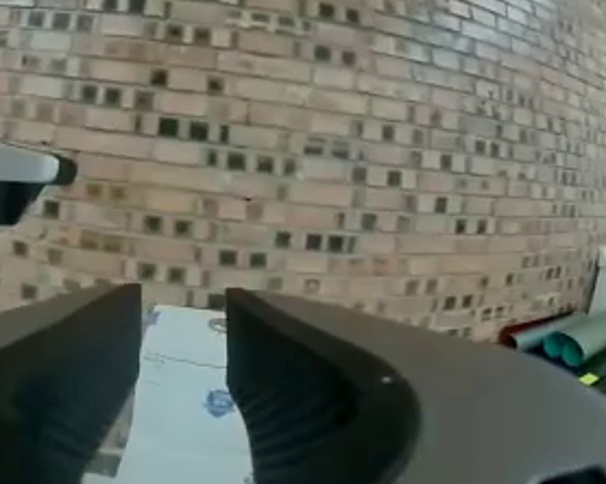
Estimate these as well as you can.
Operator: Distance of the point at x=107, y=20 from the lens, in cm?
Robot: Roughly 56.5 centimeters from the viewpoint.
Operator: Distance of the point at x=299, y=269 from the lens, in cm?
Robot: Roughly 92.0 centimeters from the viewpoint.
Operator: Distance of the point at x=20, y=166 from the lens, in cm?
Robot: Roughly 18.5 centimeters from the viewpoint.
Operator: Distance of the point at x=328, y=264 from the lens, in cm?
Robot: Roughly 94.6 centimeters from the viewpoint.
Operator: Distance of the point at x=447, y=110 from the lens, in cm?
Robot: Roughly 96.5 centimeters from the viewpoint.
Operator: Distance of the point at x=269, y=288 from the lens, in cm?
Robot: Roughly 90.6 centimeters from the viewpoint.
